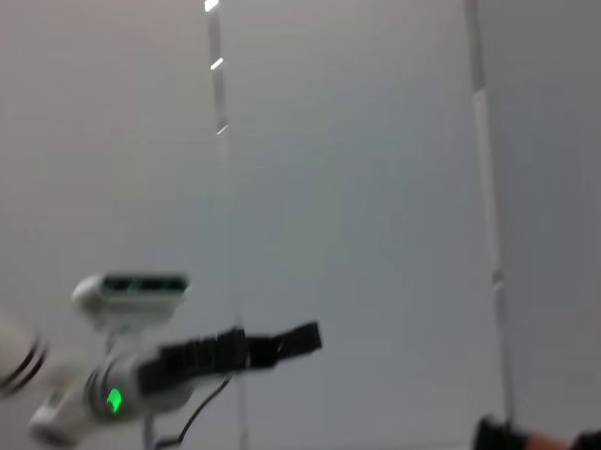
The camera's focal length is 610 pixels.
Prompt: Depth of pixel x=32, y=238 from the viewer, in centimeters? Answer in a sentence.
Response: The camera sees pixel x=32, y=238 at a depth of 82.0 centimeters.

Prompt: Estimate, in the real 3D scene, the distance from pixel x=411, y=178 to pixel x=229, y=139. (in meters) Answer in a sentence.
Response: Measured in 3D, the distance from pixel x=411, y=178 to pixel x=229, y=139 is 0.276 meters.

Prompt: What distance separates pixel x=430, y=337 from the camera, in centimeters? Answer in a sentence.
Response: Pixel x=430, y=337 has a depth from the camera of 90.9 centimeters.

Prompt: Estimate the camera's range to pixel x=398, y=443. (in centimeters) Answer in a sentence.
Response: Measured from the camera, pixel x=398, y=443 is 88.7 centimeters away.

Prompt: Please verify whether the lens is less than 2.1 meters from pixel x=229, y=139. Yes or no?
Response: yes

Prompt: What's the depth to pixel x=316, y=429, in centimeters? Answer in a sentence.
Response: From the viewpoint of this photo, pixel x=316, y=429 is 87.5 centimeters away.

